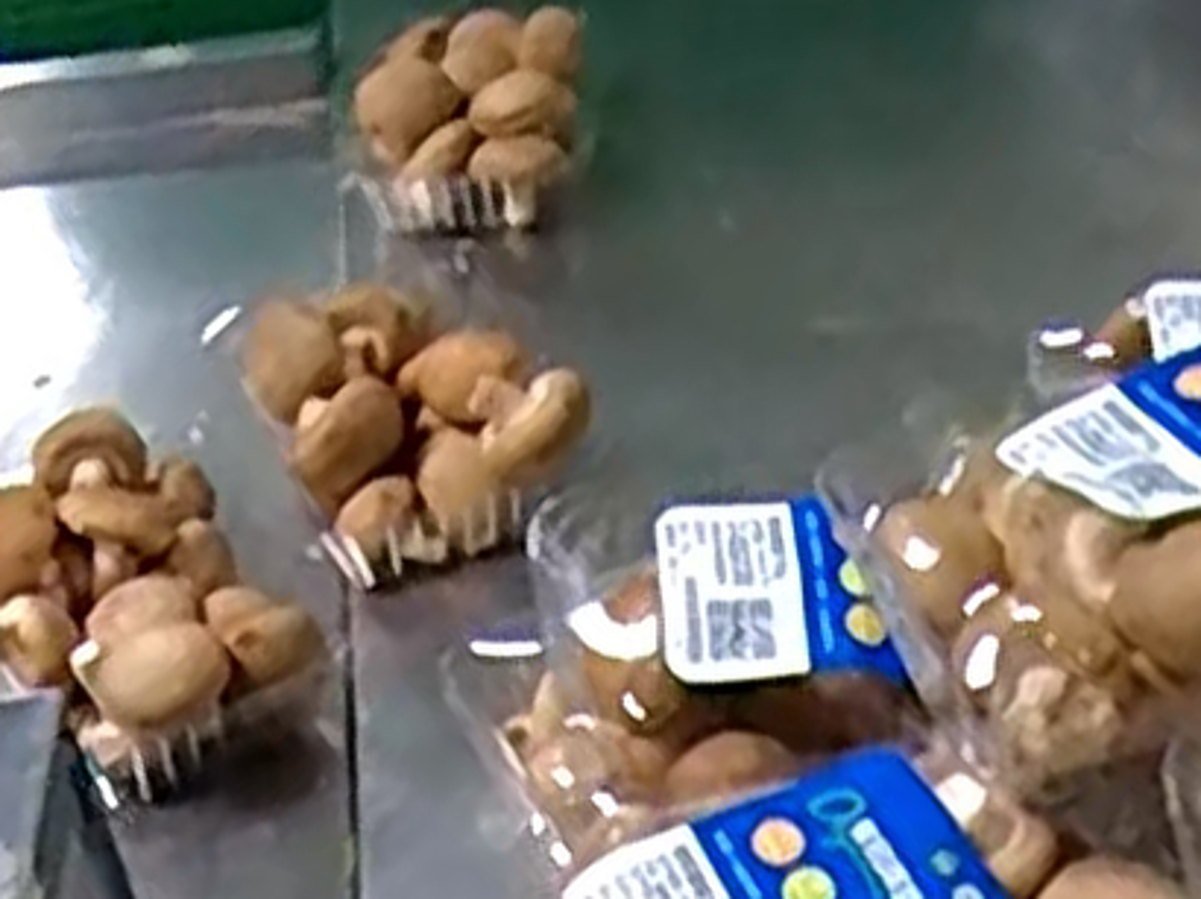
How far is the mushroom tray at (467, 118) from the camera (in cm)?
102.3
